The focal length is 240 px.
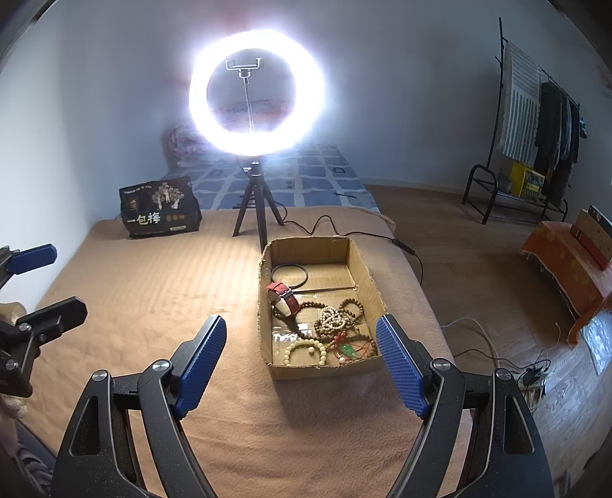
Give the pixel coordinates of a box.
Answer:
(268, 330)

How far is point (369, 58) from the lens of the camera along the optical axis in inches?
46.04

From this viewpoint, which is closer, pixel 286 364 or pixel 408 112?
pixel 286 364

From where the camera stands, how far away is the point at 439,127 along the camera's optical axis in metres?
1.44

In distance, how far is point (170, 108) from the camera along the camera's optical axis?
102.0cm

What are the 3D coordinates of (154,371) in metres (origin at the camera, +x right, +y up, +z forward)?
(-0.054, -0.043, 0.067)

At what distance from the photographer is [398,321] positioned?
379mm

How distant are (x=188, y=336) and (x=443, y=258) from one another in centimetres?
115.7

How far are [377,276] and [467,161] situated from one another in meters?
1.91

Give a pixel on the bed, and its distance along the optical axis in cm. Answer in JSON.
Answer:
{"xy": [153, 299], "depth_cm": 40.3}

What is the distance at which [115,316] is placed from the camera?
356mm

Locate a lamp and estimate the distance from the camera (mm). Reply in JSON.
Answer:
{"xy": [260, 218], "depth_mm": 507}

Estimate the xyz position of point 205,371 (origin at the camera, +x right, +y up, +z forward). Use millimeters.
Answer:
(-39, -48, 83)

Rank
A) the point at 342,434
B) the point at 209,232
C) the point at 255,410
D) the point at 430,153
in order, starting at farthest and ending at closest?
the point at 430,153
the point at 209,232
the point at 255,410
the point at 342,434

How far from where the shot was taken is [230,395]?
272mm

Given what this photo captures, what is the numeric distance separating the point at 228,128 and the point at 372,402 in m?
0.54

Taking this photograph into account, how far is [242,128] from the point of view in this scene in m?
0.41

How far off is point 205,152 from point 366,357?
1224 millimetres

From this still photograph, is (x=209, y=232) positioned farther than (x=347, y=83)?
No

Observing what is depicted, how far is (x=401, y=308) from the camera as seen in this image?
402mm
